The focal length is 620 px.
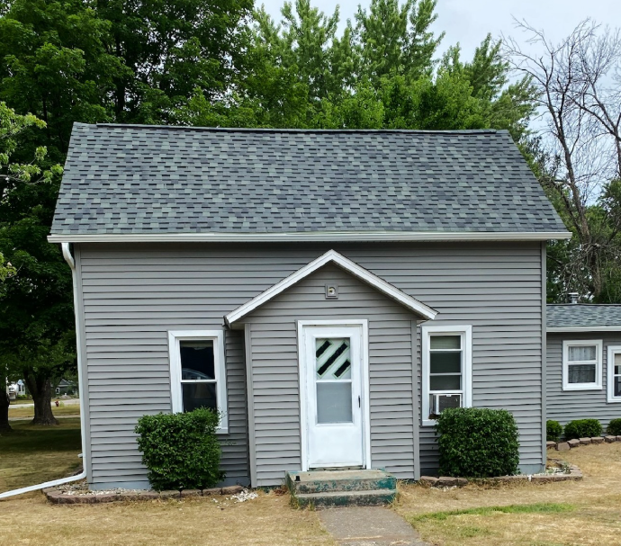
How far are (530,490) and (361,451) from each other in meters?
2.64

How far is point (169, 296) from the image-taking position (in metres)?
10.1

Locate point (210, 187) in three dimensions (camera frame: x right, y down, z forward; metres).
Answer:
(-1.77, -1.50, 10.97)

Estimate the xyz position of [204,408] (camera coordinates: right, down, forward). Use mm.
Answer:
(-1641, 2109, 9672)

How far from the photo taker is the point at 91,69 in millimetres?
17828

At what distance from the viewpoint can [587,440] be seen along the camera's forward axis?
14.7 meters

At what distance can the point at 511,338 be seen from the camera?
1078cm

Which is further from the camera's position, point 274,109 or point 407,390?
point 274,109

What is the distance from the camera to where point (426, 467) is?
10.6 metres

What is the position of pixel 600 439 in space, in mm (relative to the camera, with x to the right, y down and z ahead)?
(6895, 3955, 14805)

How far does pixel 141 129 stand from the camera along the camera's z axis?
12.3m

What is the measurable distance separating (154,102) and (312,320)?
41.3 feet

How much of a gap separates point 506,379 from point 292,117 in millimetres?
15145

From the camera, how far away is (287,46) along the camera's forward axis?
3148 centimetres

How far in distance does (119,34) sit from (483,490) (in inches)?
702

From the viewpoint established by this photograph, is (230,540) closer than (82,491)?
Yes

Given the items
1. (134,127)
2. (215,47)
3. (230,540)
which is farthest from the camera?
(215,47)

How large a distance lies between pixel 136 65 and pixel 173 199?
1321cm

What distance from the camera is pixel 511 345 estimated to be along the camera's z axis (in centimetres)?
1077

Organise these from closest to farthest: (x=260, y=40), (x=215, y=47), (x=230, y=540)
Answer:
1. (x=230, y=540)
2. (x=215, y=47)
3. (x=260, y=40)

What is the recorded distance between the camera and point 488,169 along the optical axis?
12.0 metres

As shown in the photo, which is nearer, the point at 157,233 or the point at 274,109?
the point at 157,233

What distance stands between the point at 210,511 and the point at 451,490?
3654mm
